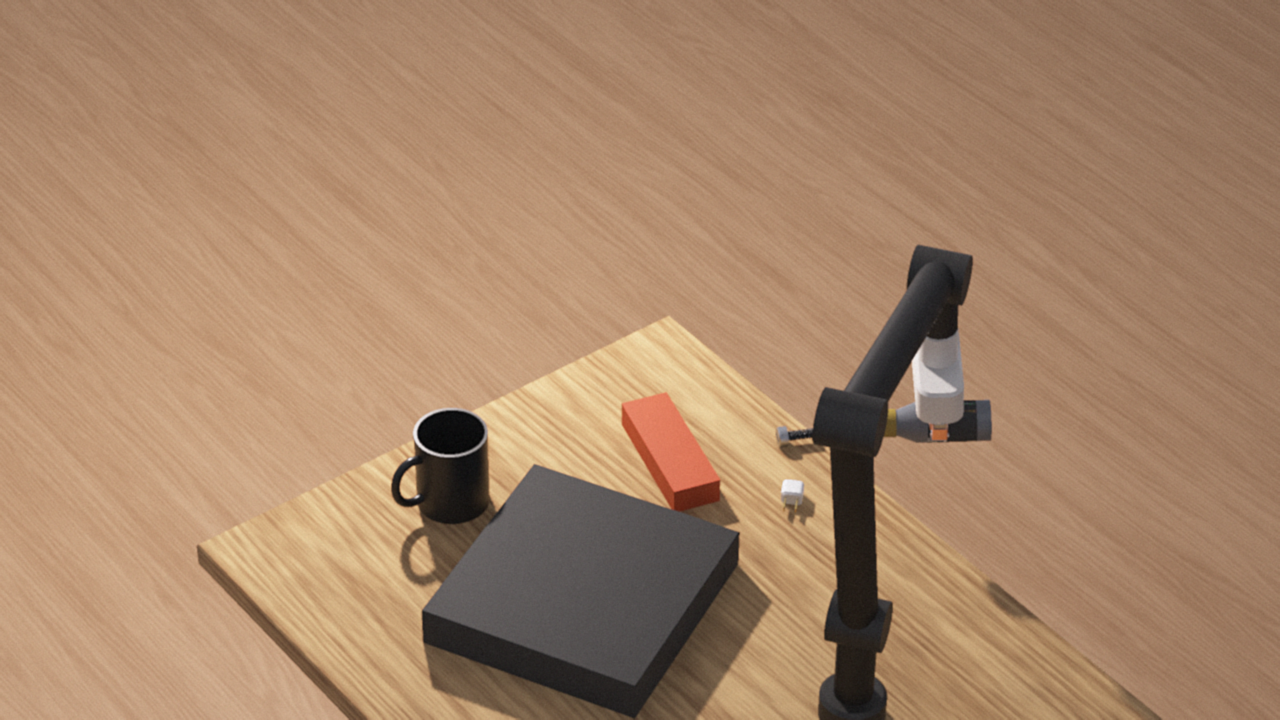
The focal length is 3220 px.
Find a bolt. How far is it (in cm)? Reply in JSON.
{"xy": [791, 435], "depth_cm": 352.8}
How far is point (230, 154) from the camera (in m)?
5.11
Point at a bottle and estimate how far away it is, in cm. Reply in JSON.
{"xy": [957, 430], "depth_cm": 336.5}
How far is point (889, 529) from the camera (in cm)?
343.6
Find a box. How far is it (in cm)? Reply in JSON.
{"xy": [582, 589], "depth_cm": 329.4}
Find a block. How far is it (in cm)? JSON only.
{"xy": [670, 452], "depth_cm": 348.0}
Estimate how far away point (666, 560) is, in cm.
332.8
